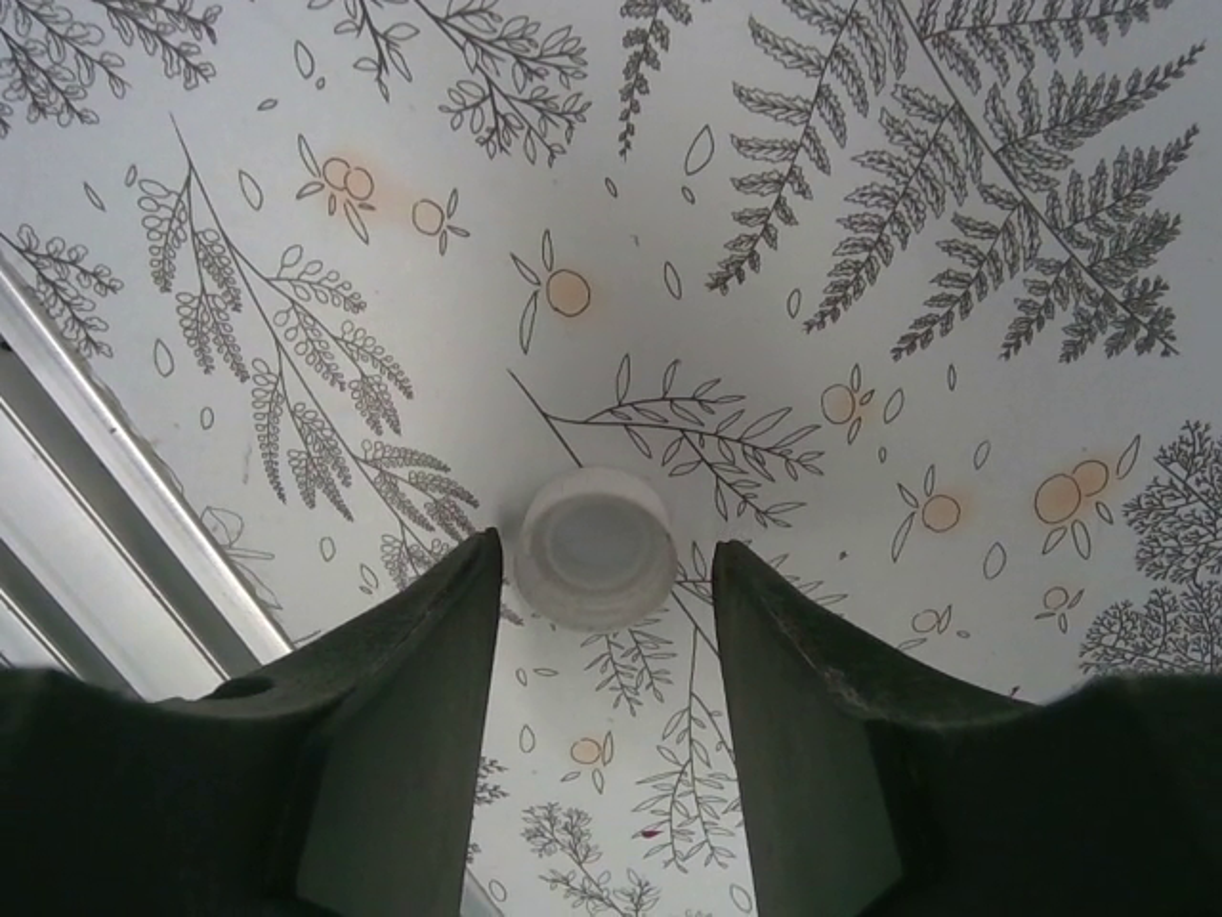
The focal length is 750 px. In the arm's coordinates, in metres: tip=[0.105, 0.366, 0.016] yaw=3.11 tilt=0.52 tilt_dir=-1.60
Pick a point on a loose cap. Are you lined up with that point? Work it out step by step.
Loose cap: pixel (596, 549)
Where the gripper would land: (606, 537)
Error right in the image ≈ -0.002 m
Error up in the image ≈ -0.003 m
Image right, in the arm's axes = (cos(yaw), sin(yaw)) = (cos(3.11), sin(3.11)) = (-1.000, 0.032)
Image up, in the arm's axes = (-sin(yaw), cos(yaw)) = (-0.032, -1.000)
Move = error right × image right + error up × image up = -0.002 × (-1.000, 0.032) + (-0.003) × (-0.032, -1.000) = (0.002, 0.003) m
Goal = tip + move = (0.105, 0.366) + (0.002, 0.003) = (0.107, 0.369) m
Length of the move = √(0.002² + 0.003²) = 0.004 m
Lined up (within 0.02 m)? 0.004 < 0.02, so yes
